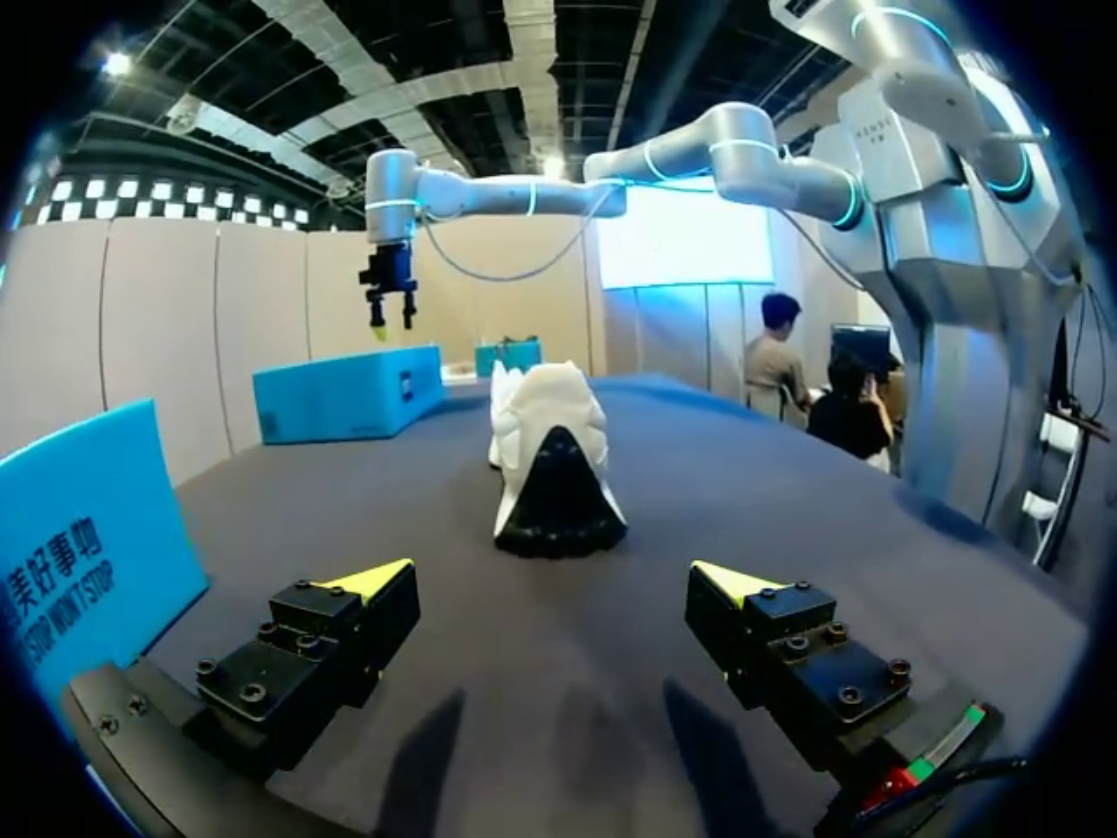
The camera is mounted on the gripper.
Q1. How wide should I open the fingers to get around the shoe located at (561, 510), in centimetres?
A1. 7.5 cm or so.

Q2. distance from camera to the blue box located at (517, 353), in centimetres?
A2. Somewhere near 189.2 cm.

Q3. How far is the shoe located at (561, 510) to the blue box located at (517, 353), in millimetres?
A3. About 1728 mm.

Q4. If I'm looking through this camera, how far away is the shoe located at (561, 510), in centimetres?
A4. Roughly 23.2 cm from the viewpoint.

